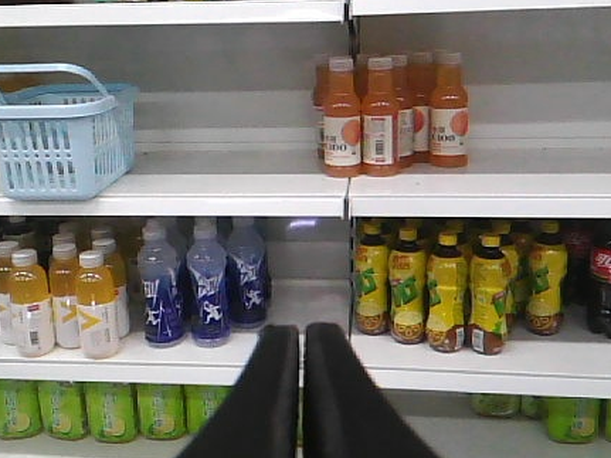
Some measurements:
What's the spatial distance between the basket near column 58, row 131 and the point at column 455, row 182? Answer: 0.62 m.
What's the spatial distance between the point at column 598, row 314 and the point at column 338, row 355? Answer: 1.24 m.
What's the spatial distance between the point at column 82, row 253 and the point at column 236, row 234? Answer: 0.28 m.
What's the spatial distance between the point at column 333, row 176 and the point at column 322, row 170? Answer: 0.05 m.
